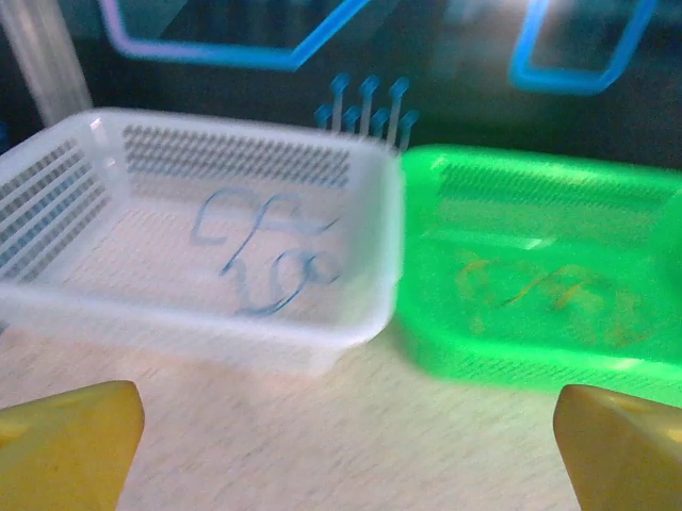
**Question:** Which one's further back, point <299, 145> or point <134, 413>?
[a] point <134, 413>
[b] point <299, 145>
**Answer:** [b]

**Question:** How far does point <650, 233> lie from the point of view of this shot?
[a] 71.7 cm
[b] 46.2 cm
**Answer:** [b]

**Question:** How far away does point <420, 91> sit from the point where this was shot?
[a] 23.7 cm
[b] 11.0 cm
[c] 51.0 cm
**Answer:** [c]

